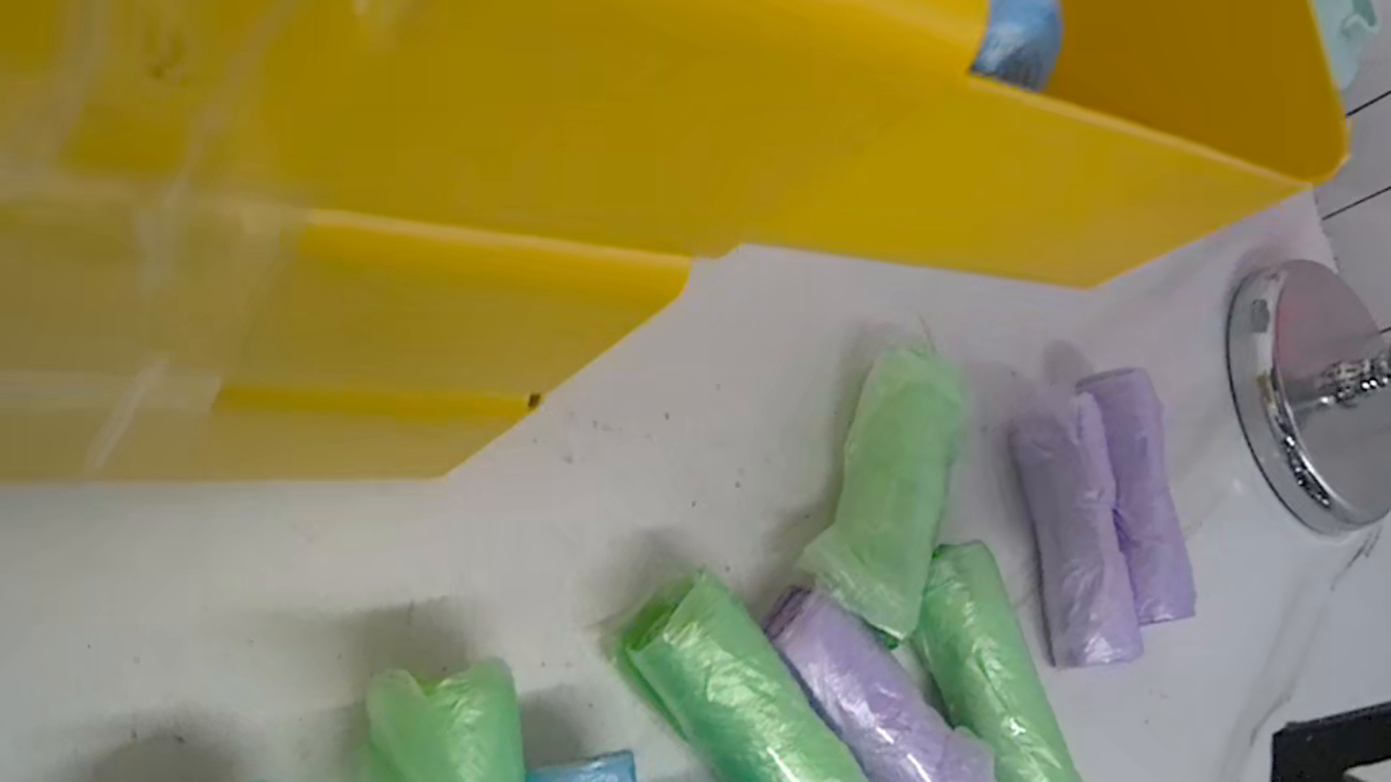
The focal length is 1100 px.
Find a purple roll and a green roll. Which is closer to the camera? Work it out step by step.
Purple roll: pixel (922, 761), depth ≈ 37.1 cm
Green roll: pixel (694, 652), depth ≈ 32.9 cm
Compare the depths: 32.9 < 37.1
Closer: green roll
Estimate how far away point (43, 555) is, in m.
0.265
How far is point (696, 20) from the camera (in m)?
0.129
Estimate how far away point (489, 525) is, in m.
0.332
